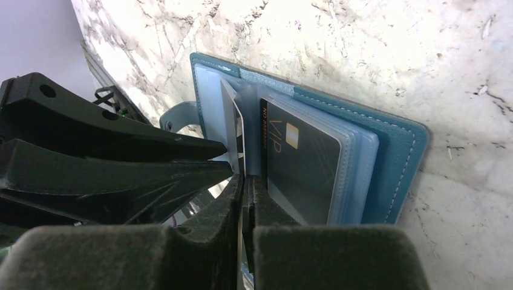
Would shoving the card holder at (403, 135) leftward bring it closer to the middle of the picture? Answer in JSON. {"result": "yes"}
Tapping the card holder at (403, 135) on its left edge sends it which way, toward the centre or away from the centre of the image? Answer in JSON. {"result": "away from the centre"}
